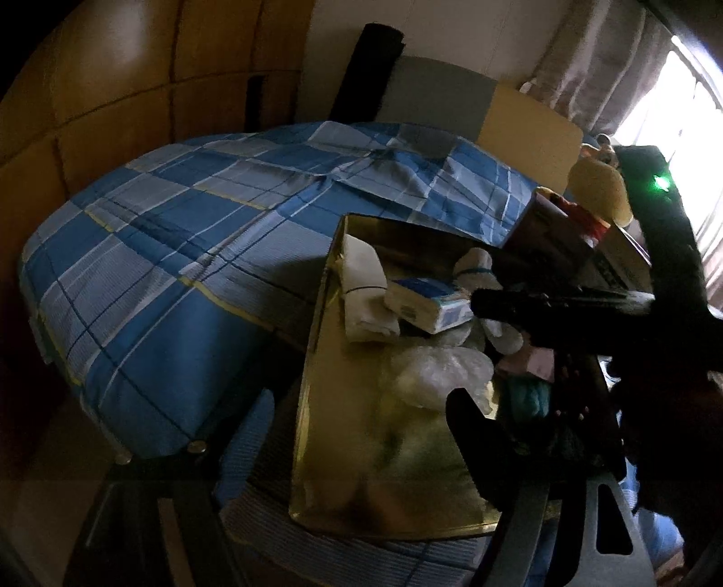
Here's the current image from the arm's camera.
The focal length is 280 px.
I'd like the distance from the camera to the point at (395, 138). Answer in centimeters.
65.0 cm
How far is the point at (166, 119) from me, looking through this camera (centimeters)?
51.3 cm
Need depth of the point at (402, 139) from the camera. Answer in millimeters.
656 mm
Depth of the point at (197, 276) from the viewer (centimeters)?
24.4 cm
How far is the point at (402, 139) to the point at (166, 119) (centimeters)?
71.0 cm
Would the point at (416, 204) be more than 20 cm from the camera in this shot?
Yes
